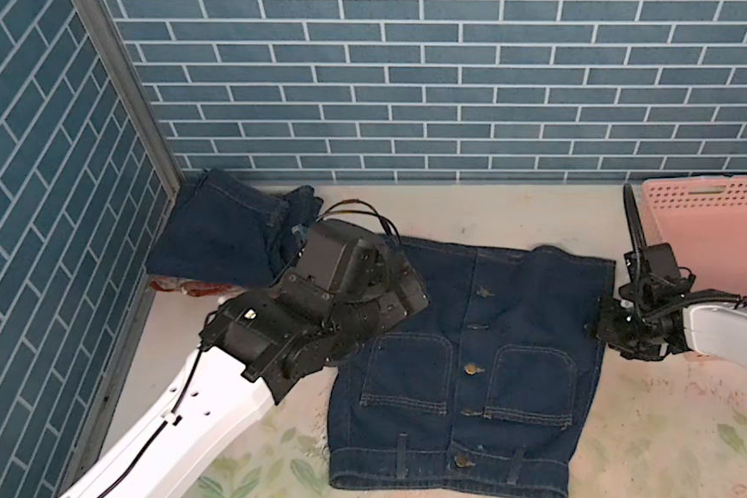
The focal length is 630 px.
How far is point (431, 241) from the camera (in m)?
1.132
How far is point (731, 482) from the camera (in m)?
0.875
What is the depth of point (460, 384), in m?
0.962
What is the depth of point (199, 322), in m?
1.049
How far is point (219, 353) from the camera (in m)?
0.486
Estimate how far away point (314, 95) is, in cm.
111.9
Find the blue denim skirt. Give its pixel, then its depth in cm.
(221, 230), 106.0 cm
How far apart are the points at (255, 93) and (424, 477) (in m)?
0.708
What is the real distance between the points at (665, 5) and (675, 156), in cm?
33.5
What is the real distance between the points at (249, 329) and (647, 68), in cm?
84.7
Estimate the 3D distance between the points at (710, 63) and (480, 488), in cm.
78.2
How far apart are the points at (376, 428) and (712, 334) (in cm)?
48.2
